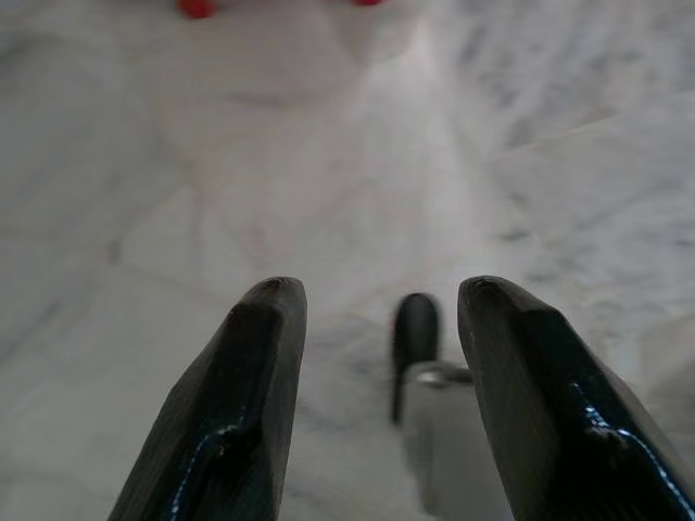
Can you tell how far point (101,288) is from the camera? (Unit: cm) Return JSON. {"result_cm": 79.1}
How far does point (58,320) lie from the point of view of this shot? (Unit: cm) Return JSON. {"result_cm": 78.8}
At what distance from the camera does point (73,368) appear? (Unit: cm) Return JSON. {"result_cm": 76.9}
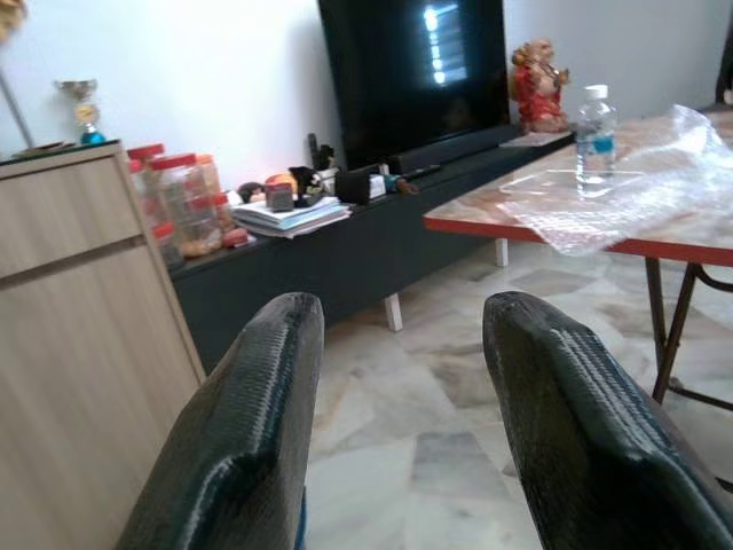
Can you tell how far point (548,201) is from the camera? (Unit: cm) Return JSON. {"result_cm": 64.9}
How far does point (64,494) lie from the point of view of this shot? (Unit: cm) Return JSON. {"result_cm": 91.1}
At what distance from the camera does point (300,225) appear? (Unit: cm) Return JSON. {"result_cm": 127.1}
